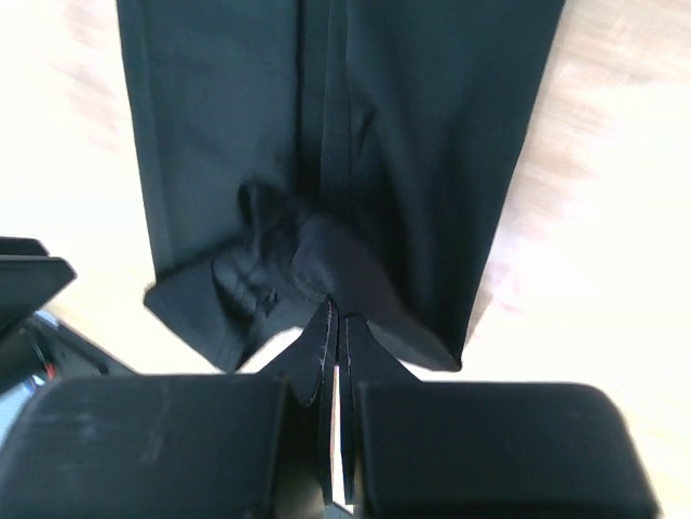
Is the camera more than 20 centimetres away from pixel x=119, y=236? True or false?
true
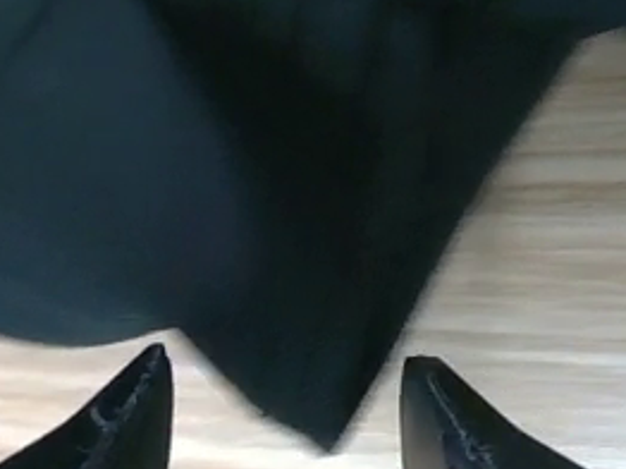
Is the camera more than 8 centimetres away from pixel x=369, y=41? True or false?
true
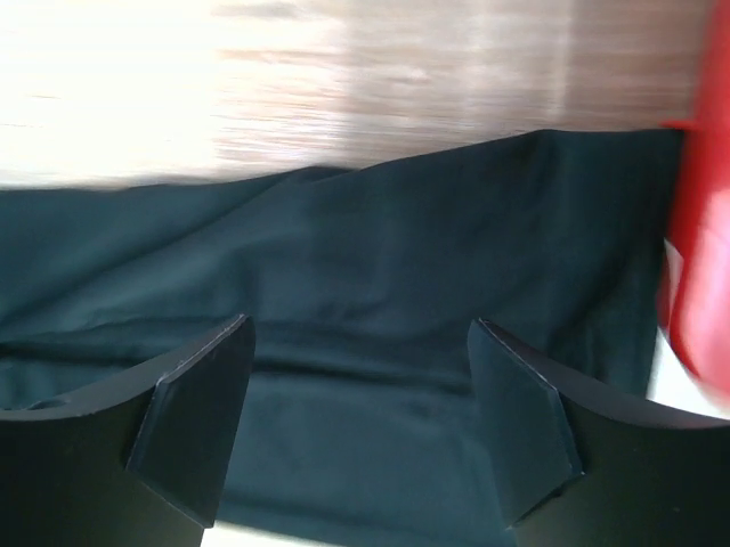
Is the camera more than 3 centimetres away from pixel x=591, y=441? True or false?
true
